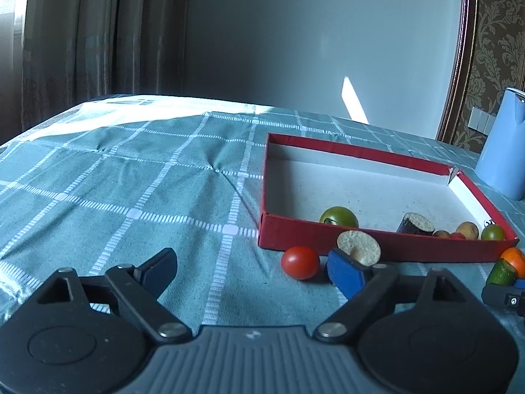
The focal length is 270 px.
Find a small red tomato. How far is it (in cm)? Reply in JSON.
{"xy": [300, 261], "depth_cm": 17.7}
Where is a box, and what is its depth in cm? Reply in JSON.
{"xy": [310, 176], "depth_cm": 32.6}
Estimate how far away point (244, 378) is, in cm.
4.4
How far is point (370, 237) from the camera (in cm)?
18.5
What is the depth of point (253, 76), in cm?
113.4
